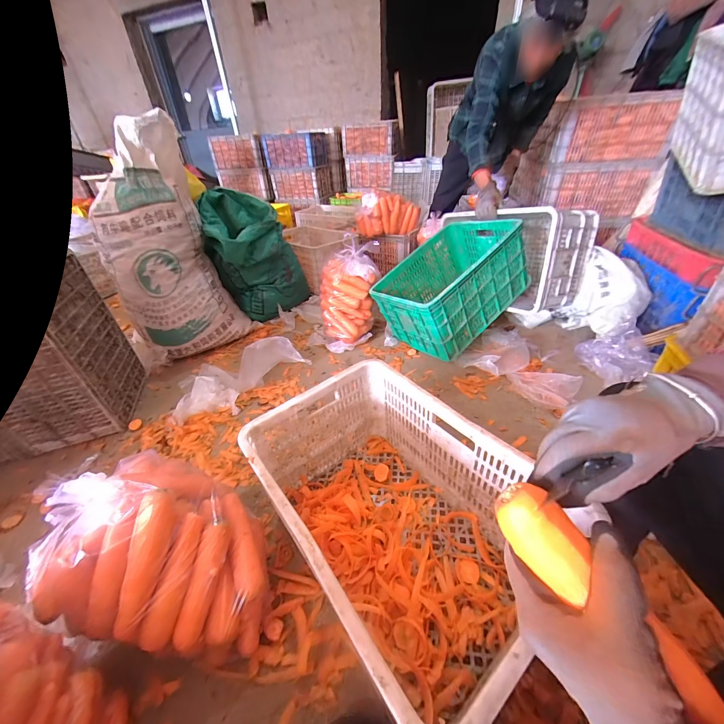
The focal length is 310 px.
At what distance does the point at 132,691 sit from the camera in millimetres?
498

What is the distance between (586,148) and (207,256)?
1866 millimetres

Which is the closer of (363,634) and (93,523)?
(363,634)

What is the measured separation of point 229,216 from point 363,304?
73.4cm

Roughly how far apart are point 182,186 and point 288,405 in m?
1.003

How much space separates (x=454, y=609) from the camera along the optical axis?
556mm

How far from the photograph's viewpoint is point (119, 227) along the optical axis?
1.016 meters

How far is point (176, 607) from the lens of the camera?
476 millimetres

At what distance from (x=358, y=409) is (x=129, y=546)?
499mm

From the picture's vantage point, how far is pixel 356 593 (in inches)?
22.52

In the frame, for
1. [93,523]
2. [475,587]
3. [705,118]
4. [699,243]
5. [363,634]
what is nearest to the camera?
[363,634]

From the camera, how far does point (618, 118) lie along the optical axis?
56.49 inches

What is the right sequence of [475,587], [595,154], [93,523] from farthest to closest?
[595,154], [475,587], [93,523]

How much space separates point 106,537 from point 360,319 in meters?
0.979

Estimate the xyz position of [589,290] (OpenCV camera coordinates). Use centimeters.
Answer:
(83.6, -26.4, 113.2)

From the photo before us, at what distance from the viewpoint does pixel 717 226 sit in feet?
3.025

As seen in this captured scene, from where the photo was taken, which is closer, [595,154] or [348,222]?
[595,154]

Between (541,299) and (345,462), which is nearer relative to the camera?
(345,462)

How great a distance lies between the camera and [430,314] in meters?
0.973

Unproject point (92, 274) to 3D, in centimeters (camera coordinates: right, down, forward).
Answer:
(-162.9, -53.1, 186.3)

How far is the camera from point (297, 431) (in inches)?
27.22

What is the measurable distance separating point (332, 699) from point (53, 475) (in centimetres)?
88.0

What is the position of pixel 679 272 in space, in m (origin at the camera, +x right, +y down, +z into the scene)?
(1.024, -0.287, 0.995)
